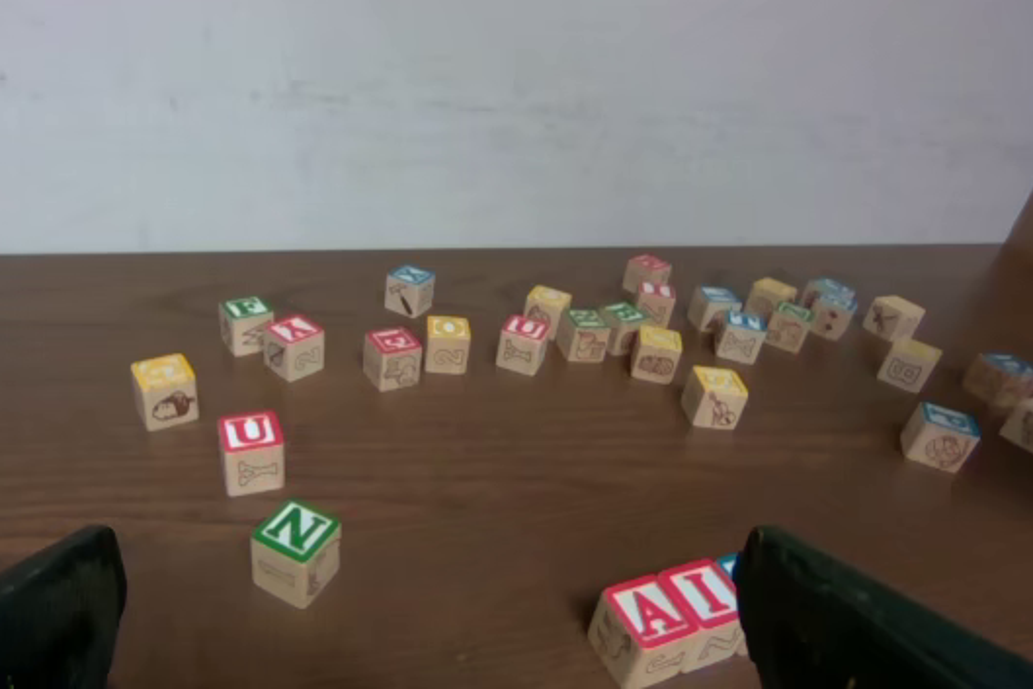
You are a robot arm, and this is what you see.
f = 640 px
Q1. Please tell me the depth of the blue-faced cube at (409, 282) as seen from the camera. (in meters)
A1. 0.506 meters.

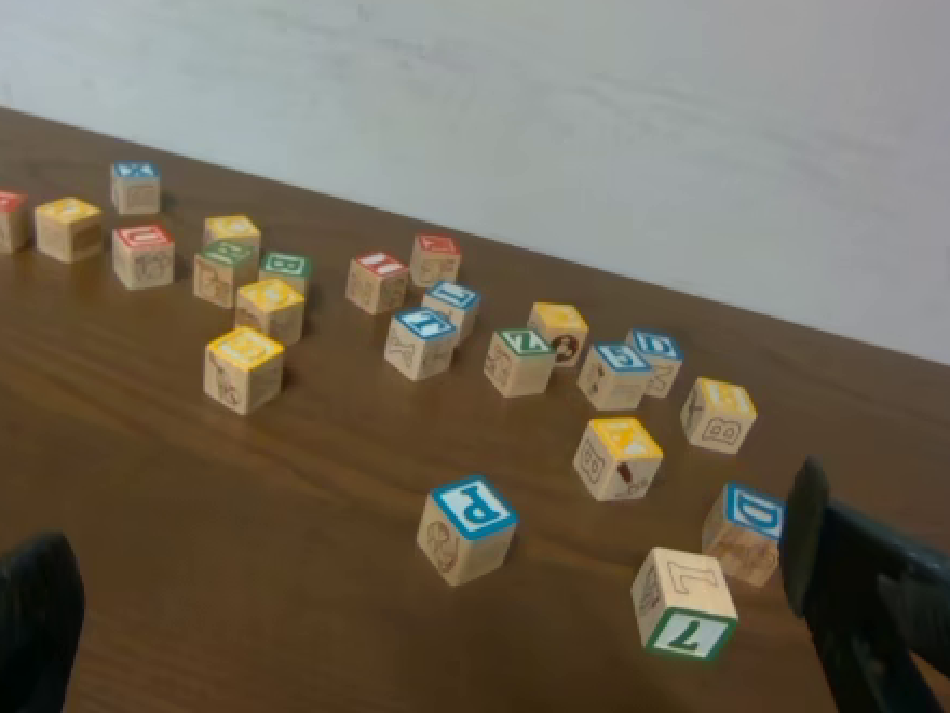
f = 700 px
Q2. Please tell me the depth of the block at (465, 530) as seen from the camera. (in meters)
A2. 0.285 meters.

